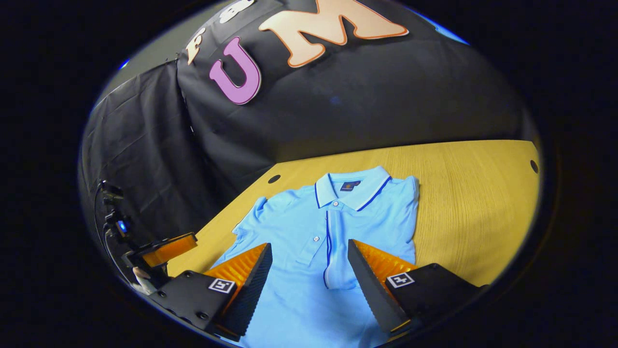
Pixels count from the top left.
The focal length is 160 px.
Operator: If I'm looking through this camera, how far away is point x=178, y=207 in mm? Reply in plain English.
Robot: The range from the camera to point x=178, y=207 is 580 millimetres.
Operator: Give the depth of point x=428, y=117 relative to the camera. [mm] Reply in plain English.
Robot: The distance from the camera to point x=428, y=117 is 269 millimetres.
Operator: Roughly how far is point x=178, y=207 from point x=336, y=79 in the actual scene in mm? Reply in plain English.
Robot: The distance separating point x=178, y=207 and point x=336, y=79 is roughly 923 millimetres.
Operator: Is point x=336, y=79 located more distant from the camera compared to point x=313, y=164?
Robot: nope
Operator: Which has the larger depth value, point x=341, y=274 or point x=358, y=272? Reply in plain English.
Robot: Given point x=341, y=274 and point x=358, y=272, the farther one from the lens is point x=341, y=274.
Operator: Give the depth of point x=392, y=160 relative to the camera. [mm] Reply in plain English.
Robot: Point x=392, y=160 has a depth from the camera of 329 millimetres.
